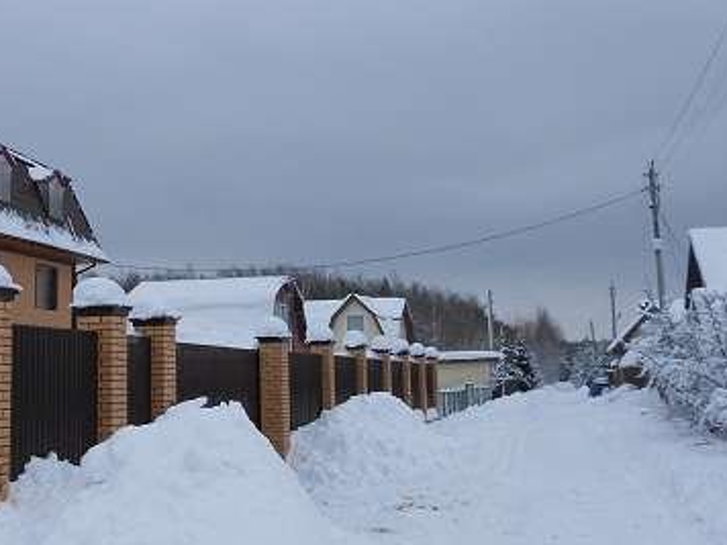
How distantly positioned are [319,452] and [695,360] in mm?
9409

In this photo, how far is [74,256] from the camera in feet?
93.2

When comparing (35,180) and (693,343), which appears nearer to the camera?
(693,343)

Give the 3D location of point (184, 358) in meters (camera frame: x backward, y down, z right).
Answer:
(-12.03, 1.09, -2.28)

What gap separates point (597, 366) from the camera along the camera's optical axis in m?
73.4

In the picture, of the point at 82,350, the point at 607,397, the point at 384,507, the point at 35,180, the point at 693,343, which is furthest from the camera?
the point at 607,397

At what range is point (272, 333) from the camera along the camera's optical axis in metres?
15.4

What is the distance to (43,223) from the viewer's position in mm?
26660

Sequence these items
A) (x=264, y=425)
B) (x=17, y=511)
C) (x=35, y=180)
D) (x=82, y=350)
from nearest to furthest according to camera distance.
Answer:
(x=17, y=511)
(x=82, y=350)
(x=264, y=425)
(x=35, y=180)

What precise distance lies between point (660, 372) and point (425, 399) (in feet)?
38.2

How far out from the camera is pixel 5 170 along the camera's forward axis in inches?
986

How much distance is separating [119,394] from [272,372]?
19.9ft

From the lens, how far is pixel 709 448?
18.7 metres

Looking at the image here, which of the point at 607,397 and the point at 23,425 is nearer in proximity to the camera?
the point at 23,425

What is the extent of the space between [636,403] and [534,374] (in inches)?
1526

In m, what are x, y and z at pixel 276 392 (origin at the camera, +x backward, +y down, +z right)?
(-15.28, 1.92, -1.40)

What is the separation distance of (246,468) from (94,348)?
204cm

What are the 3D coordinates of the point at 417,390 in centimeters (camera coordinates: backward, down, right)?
(-3264, 395, 175)

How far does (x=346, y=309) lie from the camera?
6704cm

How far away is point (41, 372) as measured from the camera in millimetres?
8173

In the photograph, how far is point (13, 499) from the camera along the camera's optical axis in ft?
23.9

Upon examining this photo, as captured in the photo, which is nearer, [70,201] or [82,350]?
[82,350]

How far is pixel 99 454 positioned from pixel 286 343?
8058 mm
